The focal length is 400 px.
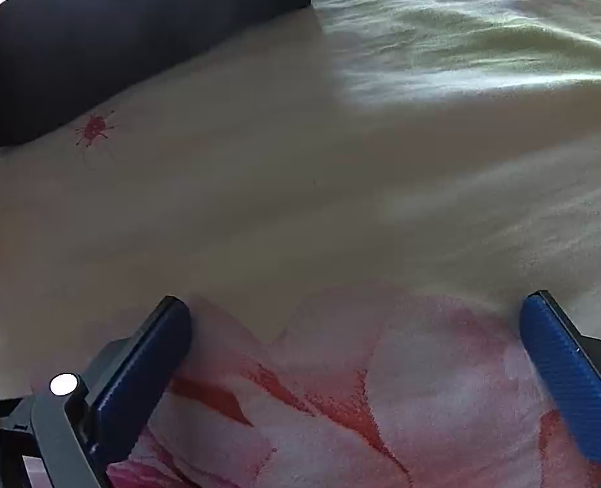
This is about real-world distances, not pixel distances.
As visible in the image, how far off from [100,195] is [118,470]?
105 mm

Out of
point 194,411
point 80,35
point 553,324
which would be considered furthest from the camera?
point 80,35

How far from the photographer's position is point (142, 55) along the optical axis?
17.4cm

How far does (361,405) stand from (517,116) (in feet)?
0.401

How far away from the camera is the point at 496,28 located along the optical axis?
0.164 meters

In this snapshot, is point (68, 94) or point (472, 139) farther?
point (68, 94)

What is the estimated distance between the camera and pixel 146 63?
7.05 inches

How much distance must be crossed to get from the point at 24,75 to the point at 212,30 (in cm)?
10.5

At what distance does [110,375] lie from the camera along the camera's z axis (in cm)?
8.1

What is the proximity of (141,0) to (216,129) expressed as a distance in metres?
0.078

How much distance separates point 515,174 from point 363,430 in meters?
0.099

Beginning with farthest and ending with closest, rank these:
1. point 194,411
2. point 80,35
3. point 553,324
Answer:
point 80,35, point 194,411, point 553,324

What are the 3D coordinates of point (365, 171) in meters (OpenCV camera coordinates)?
(0.023, -0.025, 0.135)

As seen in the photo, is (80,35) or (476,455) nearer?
(476,455)

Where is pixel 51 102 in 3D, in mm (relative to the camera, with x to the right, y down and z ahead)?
(-134, -67, 170)

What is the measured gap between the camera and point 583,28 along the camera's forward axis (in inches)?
6.14

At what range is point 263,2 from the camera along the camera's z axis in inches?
7.09

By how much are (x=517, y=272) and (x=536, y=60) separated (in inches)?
4.40

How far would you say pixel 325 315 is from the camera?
0.114 m

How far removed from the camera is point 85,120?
18.0cm

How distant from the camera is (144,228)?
0.455ft

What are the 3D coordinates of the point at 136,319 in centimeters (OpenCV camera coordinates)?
(-5.4, 2.6, 12.2)

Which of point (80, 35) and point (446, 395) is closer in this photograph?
point (446, 395)
